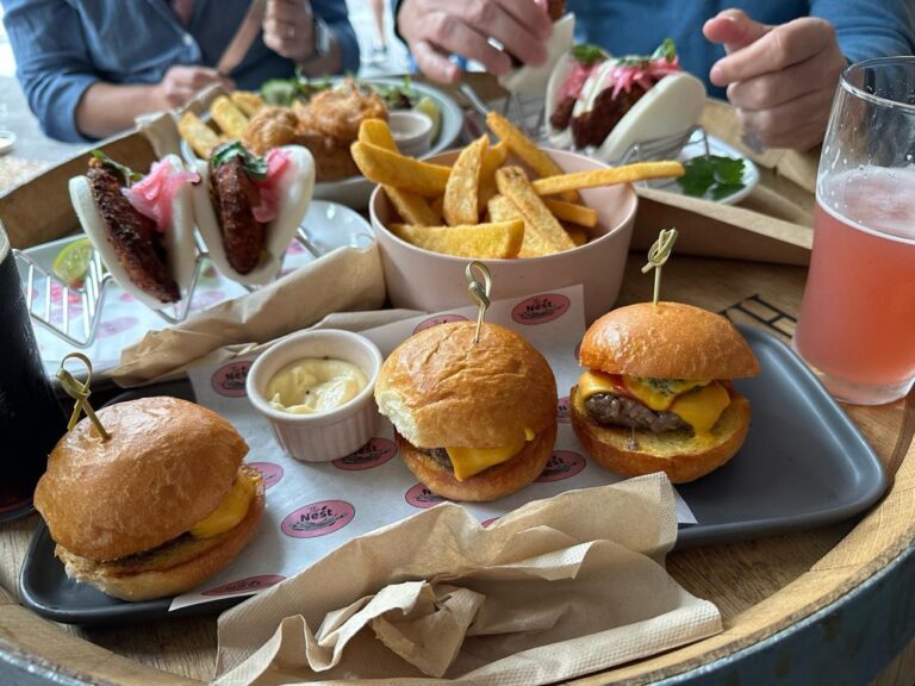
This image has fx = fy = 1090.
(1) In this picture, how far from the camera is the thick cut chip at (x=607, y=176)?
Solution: 21.6 inches
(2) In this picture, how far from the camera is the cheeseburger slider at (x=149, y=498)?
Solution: 16.7 inches
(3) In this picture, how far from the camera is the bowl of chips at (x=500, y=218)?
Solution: 21.8 inches
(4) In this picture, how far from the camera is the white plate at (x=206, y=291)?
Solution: 24.0 inches
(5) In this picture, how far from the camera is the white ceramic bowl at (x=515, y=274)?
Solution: 20.5 inches
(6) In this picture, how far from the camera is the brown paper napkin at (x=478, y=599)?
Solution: 16.4 inches
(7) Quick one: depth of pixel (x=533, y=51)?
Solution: 28.7 inches
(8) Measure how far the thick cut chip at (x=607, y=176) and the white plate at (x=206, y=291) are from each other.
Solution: 9.0 inches
